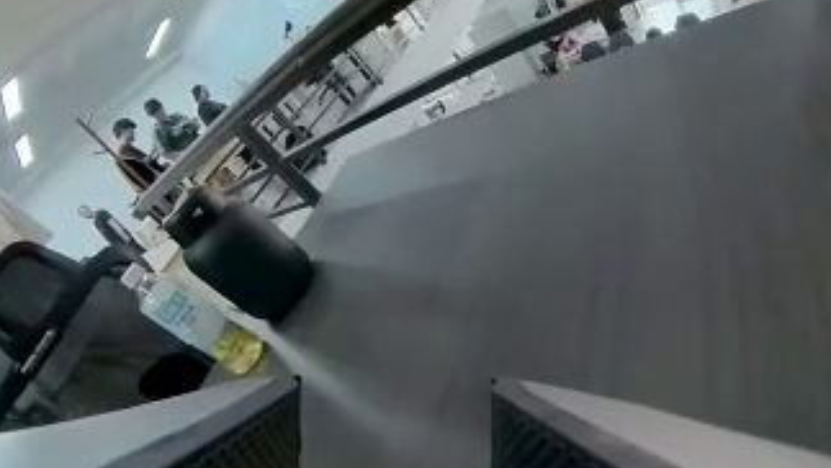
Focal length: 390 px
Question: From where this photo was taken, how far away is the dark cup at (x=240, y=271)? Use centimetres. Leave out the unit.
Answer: 53.7

